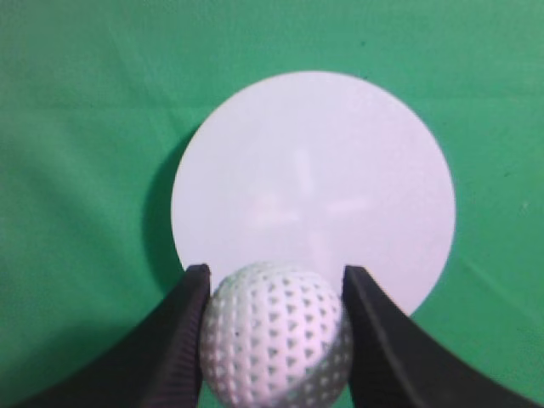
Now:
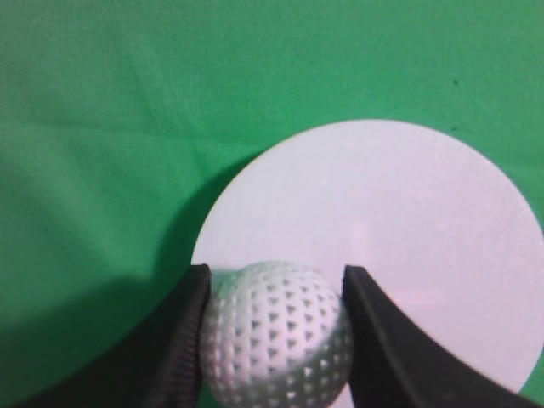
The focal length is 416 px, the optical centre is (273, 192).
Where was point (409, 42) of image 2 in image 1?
[327, 17]
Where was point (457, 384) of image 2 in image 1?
on the gripper
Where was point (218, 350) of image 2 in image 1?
moved
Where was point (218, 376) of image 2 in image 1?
moved
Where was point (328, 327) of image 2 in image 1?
moved
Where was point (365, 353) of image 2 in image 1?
on the gripper
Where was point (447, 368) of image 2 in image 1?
on the gripper
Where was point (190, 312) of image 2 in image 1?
on the gripper
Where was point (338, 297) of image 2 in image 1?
on the gripper
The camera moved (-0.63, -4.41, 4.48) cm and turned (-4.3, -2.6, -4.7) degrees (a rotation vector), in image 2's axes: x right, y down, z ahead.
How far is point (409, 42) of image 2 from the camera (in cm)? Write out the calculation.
In image 1: (327, 17)
Lens distortion: small
Corrected for the turn = (327, 17) rotated by (4.3, 2.6, 4.7) degrees = (365, -16)
Disparity in y = -16 - 42 = -58 px
Pixels from centre = -16 - 192 = -208 px
Depth = (focal length · move down - pixels from centre · move ahead) / disparity = (416 · (-4.41) - (-208) · 4.48) / (-58) = (-1834.56 - (-931.84)) / (-58) = -902.72 / (-58) = 15.6 cm
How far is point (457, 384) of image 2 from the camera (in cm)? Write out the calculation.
In image 1: it moves with the camera, so can't triangulate
Depth ≈ 6.7 cm
